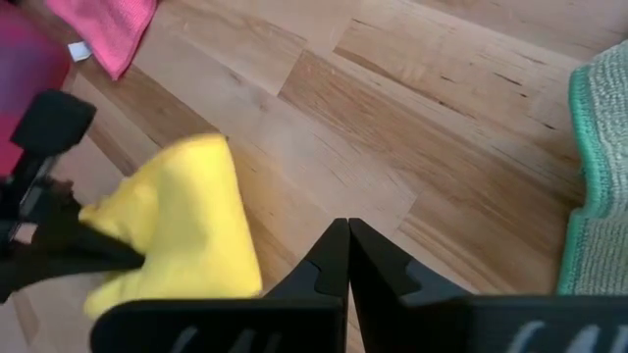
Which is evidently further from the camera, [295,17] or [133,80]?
[133,80]

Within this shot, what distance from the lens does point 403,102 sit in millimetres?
185

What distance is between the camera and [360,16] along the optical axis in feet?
0.670

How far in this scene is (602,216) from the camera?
0.115 m

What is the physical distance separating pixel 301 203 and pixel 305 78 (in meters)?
0.084

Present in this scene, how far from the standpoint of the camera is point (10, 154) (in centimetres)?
35.6

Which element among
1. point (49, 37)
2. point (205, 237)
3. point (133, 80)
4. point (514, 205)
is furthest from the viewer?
point (49, 37)

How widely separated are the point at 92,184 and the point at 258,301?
1.139ft

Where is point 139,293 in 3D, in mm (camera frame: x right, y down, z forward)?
(-118, 76, 208)

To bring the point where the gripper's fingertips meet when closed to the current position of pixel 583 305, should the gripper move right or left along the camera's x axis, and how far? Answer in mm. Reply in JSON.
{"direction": "right", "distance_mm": 19}

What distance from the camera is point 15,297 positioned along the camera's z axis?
0.345m

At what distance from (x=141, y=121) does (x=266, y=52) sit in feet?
0.456

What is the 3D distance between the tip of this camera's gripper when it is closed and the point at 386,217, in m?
0.078

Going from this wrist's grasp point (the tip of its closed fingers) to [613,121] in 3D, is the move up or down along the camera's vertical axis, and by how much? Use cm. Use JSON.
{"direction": "up", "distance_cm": 3.9}

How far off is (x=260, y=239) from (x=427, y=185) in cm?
11.5

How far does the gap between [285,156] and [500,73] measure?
135 mm

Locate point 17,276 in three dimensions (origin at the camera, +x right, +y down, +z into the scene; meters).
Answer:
(-0.173, 0.056, 0.181)

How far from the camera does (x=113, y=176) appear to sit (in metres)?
0.295

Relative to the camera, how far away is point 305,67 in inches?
8.55

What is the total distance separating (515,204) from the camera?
0.510ft

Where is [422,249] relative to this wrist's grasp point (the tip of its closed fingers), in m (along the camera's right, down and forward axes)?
(0.045, 0.020, 0.062)

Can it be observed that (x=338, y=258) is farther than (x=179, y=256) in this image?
No

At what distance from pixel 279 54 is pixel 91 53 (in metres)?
0.241

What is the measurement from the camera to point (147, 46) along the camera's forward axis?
0.970 ft

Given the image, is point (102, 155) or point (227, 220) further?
point (102, 155)

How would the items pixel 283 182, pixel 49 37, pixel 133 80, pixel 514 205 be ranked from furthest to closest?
pixel 49 37 > pixel 133 80 > pixel 283 182 > pixel 514 205

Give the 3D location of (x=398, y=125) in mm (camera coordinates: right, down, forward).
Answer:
(46, -31, 185)
